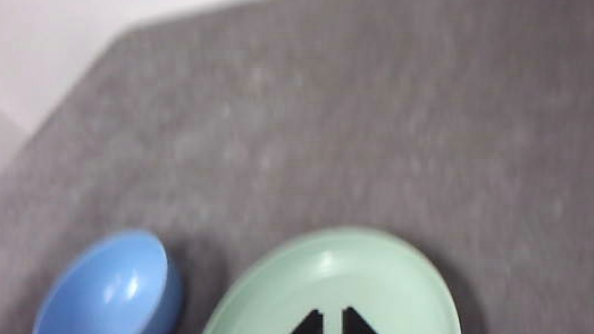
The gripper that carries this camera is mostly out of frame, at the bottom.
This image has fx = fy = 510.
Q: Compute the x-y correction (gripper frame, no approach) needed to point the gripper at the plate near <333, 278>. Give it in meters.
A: Move the gripper 0.002 meters to the right and 0.129 meters down.
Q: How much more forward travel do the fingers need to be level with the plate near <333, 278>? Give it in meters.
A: 0.248 meters or so.
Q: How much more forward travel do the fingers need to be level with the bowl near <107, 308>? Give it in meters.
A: 0.311 meters or so.
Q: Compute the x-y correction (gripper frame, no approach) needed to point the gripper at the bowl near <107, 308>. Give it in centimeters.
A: The sideways and vertical offset from the gripper's axis to the bowl near <107, 308> is 21.0 centimeters to the left and 19.5 centimeters down.
